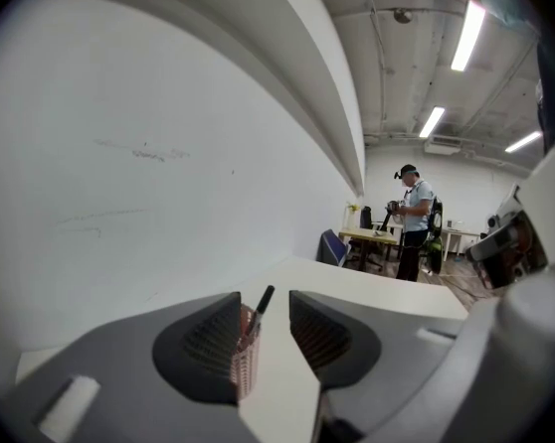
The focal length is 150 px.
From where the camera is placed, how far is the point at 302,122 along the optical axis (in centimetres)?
60.2

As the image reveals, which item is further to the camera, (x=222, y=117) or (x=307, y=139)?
(x=307, y=139)

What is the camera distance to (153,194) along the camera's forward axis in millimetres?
193

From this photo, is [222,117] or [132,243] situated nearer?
[132,243]

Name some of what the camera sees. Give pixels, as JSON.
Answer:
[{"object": "black marker", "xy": [261, 302]}, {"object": "person", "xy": [414, 221]}, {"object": "pen holder", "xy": [244, 355]}]

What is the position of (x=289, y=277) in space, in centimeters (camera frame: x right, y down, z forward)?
(3.9, 17.2, 44.3)

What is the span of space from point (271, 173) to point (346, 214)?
64.44 inches

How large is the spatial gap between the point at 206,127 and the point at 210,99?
0.066m

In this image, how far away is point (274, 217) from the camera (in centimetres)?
48.8

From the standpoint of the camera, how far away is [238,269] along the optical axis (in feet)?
1.220

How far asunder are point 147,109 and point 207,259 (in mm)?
300

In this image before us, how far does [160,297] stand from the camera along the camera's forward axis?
0.208 meters

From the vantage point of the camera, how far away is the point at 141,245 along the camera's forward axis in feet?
0.598

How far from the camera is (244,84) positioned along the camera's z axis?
30.5 cm

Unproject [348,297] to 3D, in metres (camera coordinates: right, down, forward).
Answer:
(0.184, 0.194, 0.345)

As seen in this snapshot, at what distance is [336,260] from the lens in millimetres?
846

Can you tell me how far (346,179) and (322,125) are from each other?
3.461 ft

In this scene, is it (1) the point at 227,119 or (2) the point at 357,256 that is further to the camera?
(2) the point at 357,256
